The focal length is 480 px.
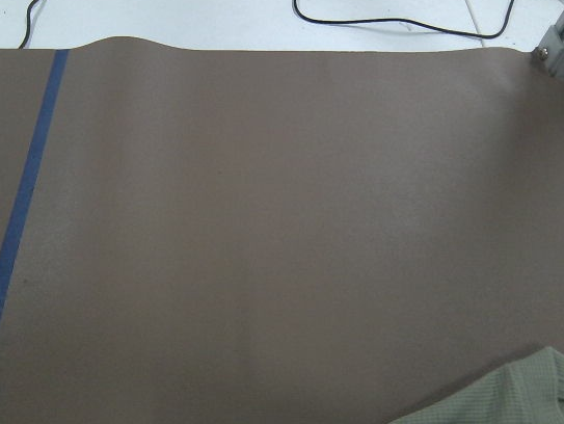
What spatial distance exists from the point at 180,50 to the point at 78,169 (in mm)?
127

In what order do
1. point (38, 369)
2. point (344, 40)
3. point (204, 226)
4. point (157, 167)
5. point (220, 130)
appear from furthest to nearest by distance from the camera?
point (344, 40)
point (220, 130)
point (157, 167)
point (204, 226)
point (38, 369)

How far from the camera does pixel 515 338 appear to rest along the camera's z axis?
0.27 meters

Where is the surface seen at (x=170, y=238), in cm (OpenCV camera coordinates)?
(-6.6, 1.6, 28.4)

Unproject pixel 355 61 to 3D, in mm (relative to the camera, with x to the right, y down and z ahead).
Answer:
(56, -114, 375)

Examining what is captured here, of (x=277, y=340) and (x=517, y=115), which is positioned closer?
(x=277, y=340)

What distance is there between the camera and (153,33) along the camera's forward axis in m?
0.54

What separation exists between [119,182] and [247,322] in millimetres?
123

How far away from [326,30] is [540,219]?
1.141ft

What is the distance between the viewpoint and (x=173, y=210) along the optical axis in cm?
29.5

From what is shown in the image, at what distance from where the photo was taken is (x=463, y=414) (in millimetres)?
239

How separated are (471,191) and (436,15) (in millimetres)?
356

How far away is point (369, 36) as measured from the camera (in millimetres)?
560

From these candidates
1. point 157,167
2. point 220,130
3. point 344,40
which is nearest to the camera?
point 157,167

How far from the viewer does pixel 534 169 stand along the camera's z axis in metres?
0.33

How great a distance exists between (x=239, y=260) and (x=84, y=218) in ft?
0.32

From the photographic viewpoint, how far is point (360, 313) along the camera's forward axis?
0.875 ft

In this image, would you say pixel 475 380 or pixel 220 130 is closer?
pixel 475 380

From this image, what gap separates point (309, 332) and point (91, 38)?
0.43 meters

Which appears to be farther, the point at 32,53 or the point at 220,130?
the point at 32,53

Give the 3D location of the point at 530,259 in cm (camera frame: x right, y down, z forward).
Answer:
(14.8, 2.8, 29.2)

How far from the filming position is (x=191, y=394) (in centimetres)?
23.8

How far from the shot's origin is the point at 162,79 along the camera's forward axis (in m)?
0.35
